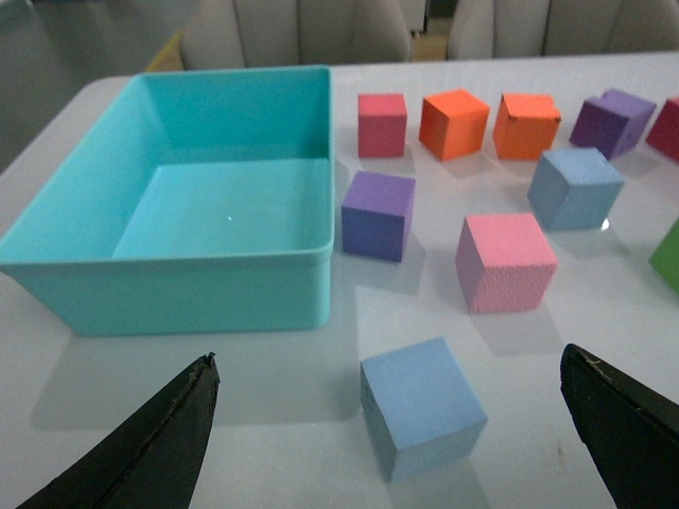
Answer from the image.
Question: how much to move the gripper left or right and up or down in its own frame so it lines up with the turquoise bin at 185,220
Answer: You'd move 17.8 centimetres to the left and 12.4 centimetres down.

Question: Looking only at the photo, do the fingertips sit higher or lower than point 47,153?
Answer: The fingertips are lower in the photo.

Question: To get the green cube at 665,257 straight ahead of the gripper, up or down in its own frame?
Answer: For pointing at the green cube at 665,257, the required vertical shift in the tool frame is down.

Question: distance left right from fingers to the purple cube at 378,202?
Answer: 2.6 centimetres to the right, more or less.

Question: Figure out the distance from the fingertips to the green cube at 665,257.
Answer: Distance is 40.5 centimetres.

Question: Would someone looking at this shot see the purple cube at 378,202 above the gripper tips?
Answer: Yes.

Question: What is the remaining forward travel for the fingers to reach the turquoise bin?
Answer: Still 34.7 centimetres.

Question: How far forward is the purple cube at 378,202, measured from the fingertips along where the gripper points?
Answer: 27.5 centimetres more.

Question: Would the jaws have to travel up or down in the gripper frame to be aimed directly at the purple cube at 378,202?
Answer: To aim directly at the purple cube at 378,202, the end effector must shift, in its own frame, down.

